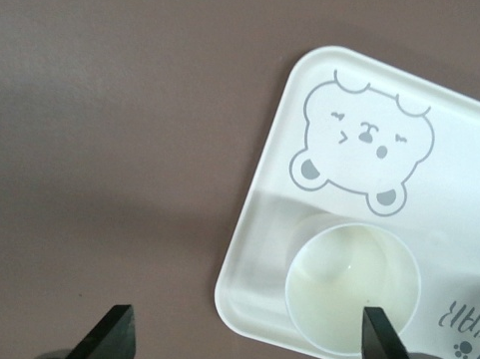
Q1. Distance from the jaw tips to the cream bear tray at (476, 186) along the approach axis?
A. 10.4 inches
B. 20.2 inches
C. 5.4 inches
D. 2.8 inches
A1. C. 5.4 inches

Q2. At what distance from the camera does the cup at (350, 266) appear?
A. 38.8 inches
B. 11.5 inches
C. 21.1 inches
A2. B. 11.5 inches

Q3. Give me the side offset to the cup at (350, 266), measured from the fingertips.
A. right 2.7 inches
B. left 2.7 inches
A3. A. right 2.7 inches

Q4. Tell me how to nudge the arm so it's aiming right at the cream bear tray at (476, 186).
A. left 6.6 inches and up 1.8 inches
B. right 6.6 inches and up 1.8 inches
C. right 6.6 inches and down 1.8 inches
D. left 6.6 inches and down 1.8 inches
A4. B. right 6.6 inches and up 1.8 inches

